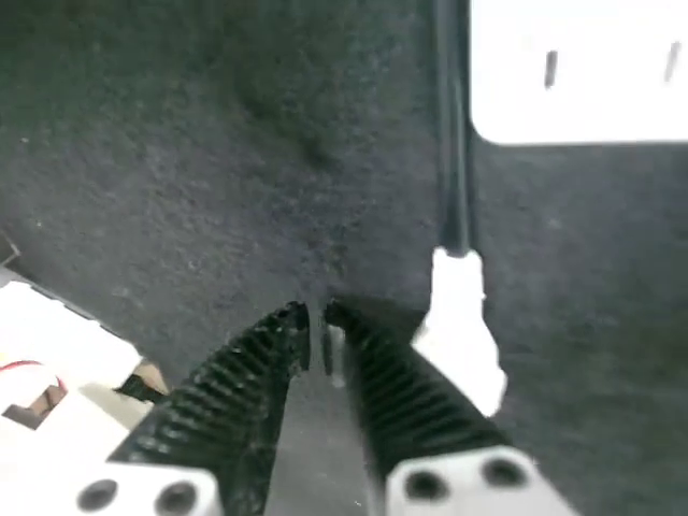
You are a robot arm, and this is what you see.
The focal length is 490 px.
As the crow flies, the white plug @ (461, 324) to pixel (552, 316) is 19 mm.
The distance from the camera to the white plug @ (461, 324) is 114 mm.
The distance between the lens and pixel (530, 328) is 110 mm.
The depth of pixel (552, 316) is 106 mm.
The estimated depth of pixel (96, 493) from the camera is 75 mm.
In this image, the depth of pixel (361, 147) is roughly 94 mm.
